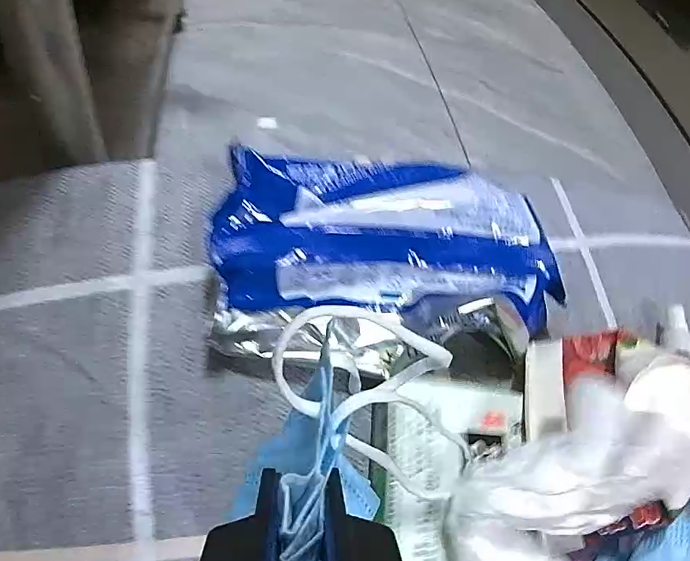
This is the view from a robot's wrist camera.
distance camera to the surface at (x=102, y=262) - 203 millimeters
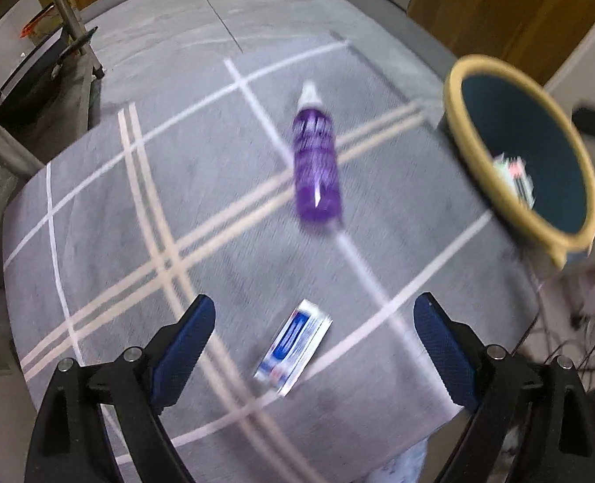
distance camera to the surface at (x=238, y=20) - 602 millimeters
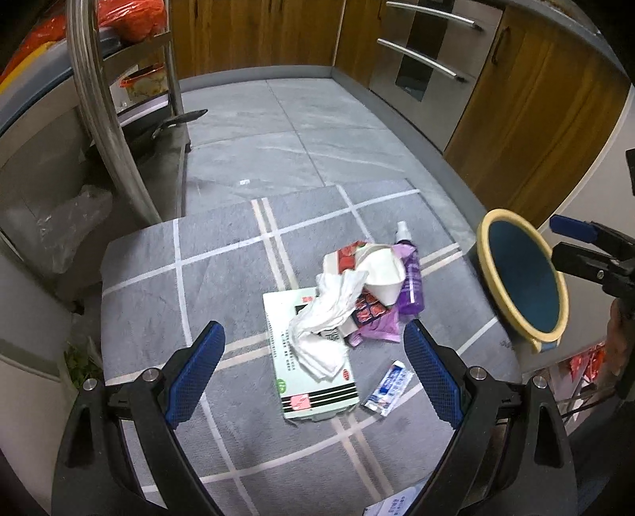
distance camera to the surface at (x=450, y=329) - 259 millimeters
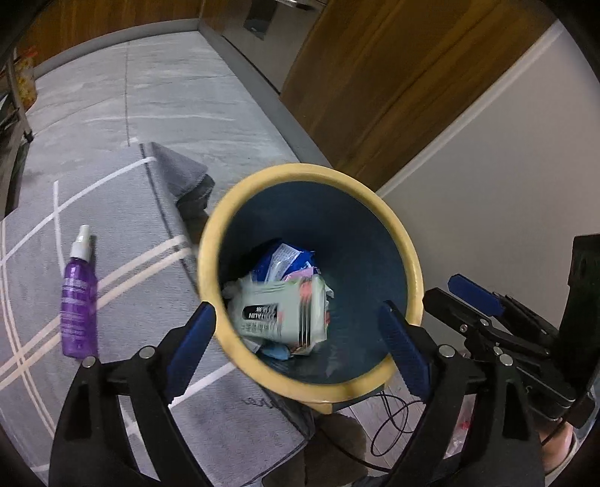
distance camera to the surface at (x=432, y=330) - 322 millimeters
